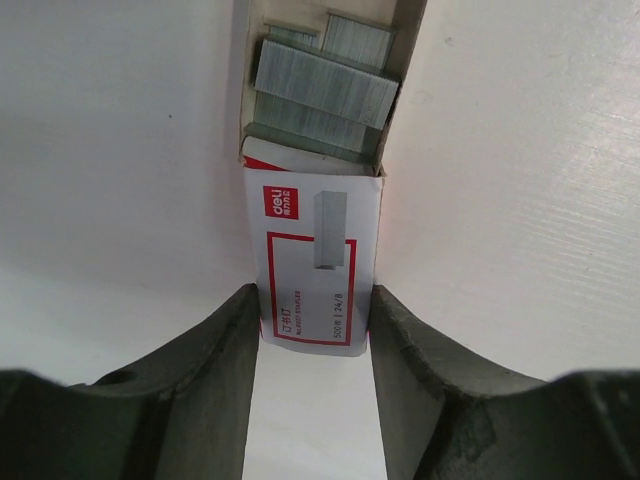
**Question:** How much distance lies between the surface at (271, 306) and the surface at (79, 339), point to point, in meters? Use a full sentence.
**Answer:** A straight line from the surface at (271, 306) to the surface at (79, 339) would be 0.11 m long.

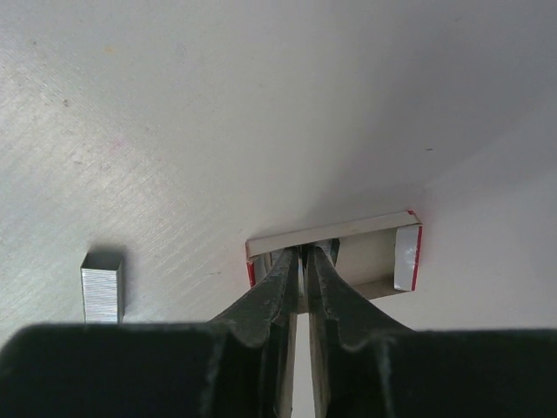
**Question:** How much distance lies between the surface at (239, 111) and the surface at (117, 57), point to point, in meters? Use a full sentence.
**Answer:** A straight line from the surface at (239, 111) to the surface at (117, 57) would be 0.04 m long.

